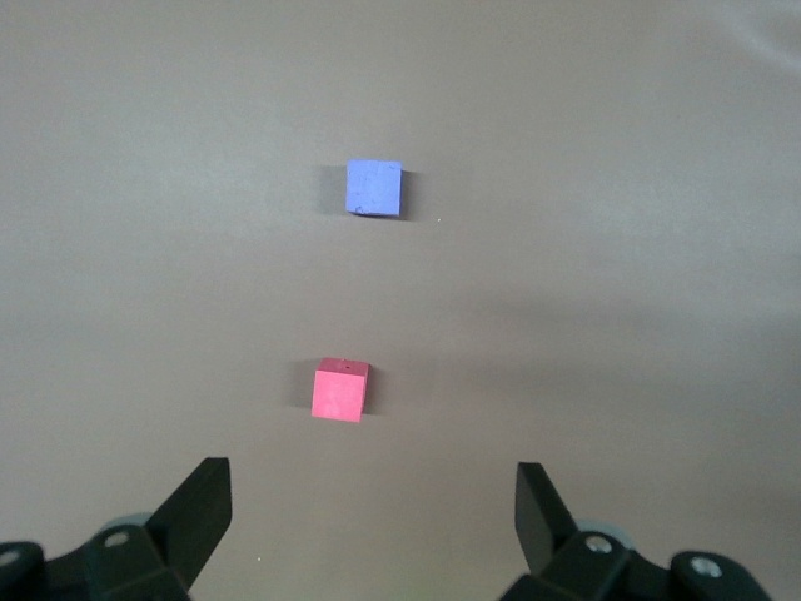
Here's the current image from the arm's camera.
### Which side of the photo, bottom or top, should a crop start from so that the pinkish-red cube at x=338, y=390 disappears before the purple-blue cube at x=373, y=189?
bottom

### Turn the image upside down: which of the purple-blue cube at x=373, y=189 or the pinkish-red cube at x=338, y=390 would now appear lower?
the purple-blue cube

